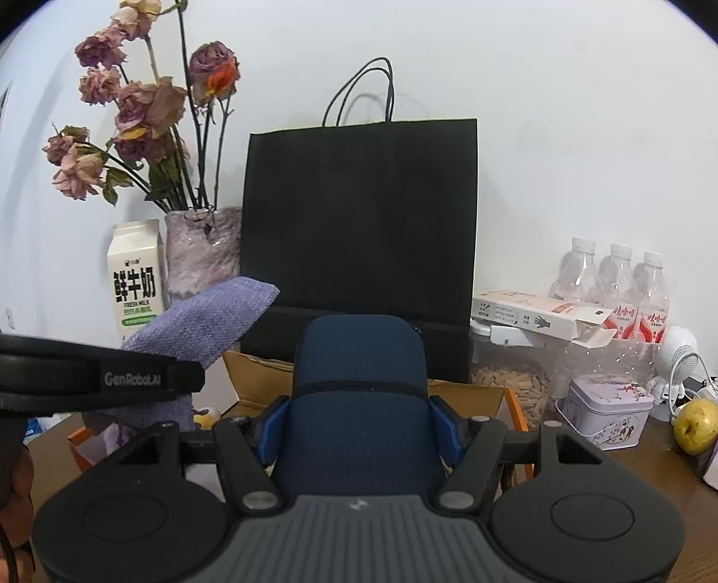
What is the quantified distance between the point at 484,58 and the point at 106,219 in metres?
0.74

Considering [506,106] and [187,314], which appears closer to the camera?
[187,314]

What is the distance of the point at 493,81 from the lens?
327 mm

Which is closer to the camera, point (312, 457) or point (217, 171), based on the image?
point (312, 457)

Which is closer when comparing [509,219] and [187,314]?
[187,314]

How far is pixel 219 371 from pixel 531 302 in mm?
357

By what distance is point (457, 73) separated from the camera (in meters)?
0.34

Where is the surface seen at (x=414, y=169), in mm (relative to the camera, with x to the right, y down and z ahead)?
(50, -142, 284)

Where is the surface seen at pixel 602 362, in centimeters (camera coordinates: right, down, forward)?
(31.0, 5.0, 34.4)

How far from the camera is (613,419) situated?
0.891 feet

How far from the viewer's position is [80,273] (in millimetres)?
580

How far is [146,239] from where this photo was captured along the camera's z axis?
1.158 ft

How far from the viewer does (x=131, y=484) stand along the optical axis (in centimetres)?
5.2

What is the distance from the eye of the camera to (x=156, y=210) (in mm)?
492

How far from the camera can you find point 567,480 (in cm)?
5.5

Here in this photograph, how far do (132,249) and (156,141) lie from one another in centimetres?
14.4

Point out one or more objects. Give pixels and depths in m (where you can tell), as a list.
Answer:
- flat carton (538, 314): 0.281 m
- lilac tin (605, 412): 0.272 m
- yellow-green fruit (698, 425)
- navy blue zip case (359, 358): 0.146 m
- pouch (210, 318): 0.191 m

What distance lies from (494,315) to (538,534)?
296 millimetres
